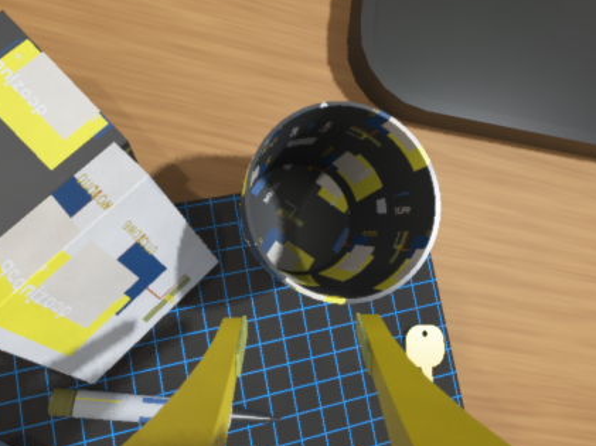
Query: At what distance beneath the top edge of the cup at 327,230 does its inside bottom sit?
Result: 0.082 m
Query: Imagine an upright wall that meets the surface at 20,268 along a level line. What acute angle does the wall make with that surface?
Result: 56°
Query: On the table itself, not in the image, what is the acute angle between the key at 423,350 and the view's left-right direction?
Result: 90°
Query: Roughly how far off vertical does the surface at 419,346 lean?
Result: 90°
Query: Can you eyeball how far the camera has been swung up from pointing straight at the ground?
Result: 14°
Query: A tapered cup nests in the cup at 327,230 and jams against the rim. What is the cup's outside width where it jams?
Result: 0.074 m
